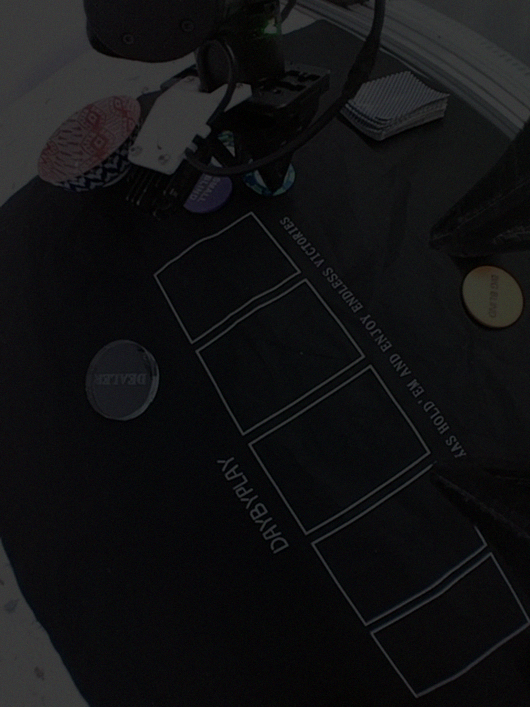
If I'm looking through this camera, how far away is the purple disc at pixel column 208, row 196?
About 29.9 cm.
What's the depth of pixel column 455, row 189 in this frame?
About 26.3 cm.
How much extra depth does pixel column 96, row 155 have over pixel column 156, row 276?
About 4.8 cm.
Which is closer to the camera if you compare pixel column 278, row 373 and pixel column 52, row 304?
Pixel column 278, row 373.
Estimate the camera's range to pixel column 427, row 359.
About 23.4 cm.
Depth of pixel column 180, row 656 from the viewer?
About 20.8 cm.
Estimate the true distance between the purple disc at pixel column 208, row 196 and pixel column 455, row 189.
About 20.9 cm.
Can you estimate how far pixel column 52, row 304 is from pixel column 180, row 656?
About 31.1 cm.
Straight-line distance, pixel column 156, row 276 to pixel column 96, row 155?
About 18.3 cm.
